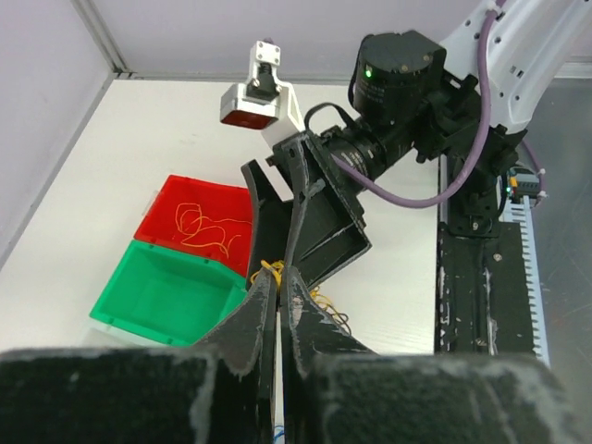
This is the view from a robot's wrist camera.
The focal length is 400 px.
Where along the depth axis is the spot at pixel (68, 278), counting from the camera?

Roughly 63.6 cm

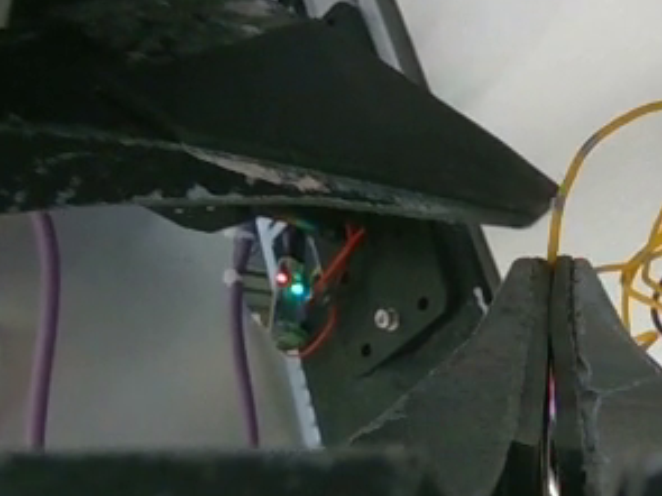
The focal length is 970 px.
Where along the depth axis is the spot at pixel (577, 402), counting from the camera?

Roughly 8.7 cm

